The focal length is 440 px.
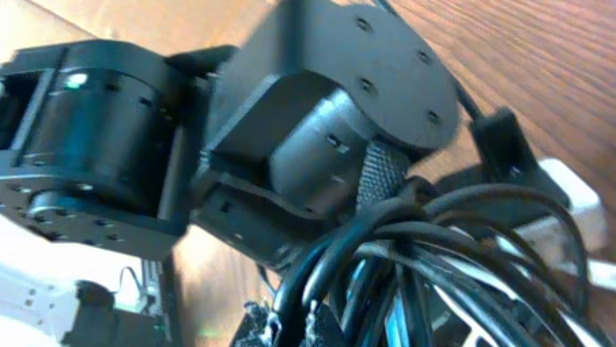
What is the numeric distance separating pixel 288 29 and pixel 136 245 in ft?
0.315

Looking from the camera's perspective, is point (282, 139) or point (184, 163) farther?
point (184, 163)

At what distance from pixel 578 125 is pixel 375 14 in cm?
20.5

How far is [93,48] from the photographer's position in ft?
0.556

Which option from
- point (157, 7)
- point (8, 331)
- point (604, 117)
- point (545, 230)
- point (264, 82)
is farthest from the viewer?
point (157, 7)

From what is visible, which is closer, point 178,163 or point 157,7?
point 178,163

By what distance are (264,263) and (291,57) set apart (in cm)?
10.4

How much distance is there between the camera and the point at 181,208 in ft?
0.532

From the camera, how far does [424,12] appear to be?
0.459 metres

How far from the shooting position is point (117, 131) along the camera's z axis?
0.502ft

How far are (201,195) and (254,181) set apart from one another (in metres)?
0.025

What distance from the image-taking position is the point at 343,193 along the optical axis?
0.149 m

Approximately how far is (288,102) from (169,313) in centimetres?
51.9

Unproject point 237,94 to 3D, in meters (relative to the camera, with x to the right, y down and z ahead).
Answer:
(-0.023, -0.025, 0.140)

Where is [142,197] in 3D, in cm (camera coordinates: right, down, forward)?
(-5.9, 0.9, 15.3)

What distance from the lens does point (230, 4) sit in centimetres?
91.7

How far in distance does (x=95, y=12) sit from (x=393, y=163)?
35.35 inches

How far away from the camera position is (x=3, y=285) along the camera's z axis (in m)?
0.396

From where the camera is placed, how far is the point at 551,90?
32.1cm

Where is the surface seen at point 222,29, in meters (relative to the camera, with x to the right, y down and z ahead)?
(-0.183, -0.306, 0.935)

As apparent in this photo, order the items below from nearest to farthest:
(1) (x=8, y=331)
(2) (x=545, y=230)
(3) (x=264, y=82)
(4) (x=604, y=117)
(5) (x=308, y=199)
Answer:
1. (3) (x=264, y=82)
2. (5) (x=308, y=199)
3. (2) (x=545, y=230)
4. (4) (x=604, y=117)
5. (1) (x=8, y=331)

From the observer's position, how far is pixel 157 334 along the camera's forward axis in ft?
1.785

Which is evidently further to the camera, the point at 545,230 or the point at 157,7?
the point at 157,7
